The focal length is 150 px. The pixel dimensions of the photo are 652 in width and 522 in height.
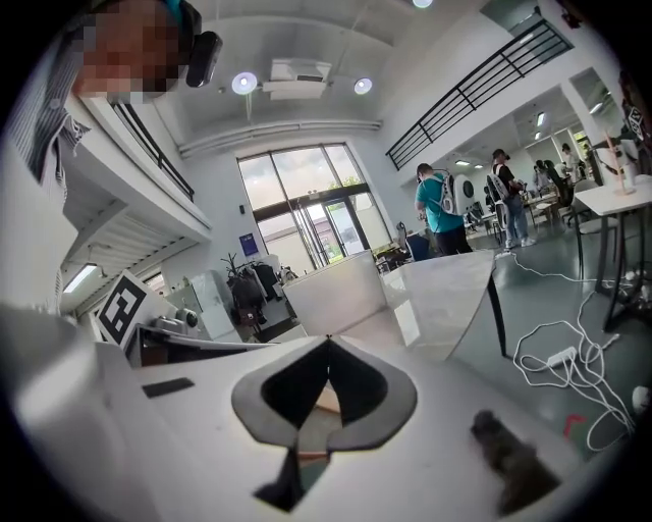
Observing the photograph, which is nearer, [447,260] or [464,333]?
[464,333]

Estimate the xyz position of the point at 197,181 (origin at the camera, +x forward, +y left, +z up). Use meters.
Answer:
(2.730, 3.172, 1.866)

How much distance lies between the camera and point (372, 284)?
54.7 cm

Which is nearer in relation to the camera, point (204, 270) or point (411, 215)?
point (204, 270)

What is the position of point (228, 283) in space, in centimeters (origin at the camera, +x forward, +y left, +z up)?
(224.0, 167.2, -39.0)

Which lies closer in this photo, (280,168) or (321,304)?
(321,304)

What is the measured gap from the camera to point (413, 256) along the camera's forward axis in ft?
6.999

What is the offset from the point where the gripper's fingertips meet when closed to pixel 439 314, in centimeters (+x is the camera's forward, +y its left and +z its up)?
(26.2, -31.7, -10.1)

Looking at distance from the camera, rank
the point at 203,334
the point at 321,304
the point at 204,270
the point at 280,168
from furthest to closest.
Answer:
the point at 280,168 > the point at 204,270 > the point at 203,334 > the point at 321,304

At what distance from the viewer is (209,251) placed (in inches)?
107.82

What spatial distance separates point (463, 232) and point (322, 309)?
1968 mm

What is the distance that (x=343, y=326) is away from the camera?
0.531 metres

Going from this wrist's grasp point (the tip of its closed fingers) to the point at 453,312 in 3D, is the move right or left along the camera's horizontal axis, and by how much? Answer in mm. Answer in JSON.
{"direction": "right", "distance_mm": 345}

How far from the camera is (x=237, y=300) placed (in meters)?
2.233

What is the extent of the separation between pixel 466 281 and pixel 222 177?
445.5cm

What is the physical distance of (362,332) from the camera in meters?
0.469

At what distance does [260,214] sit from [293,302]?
353.8cm

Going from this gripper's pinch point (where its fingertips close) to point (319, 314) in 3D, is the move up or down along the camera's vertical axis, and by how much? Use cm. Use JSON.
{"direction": "down", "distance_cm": 13.5}

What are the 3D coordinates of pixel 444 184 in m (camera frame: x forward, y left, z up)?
(1.292, -1.199, 0.801)

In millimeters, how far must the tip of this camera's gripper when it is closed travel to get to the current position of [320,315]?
432

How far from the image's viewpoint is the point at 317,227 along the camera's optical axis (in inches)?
153.36

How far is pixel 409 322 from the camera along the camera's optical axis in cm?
40.9

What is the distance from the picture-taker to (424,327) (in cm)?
35.3

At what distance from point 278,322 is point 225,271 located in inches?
60.64

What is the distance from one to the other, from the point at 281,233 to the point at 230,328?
2324mm

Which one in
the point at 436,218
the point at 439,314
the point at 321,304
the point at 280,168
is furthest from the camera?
the point at 280,168

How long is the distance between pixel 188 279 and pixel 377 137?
274.17 inches
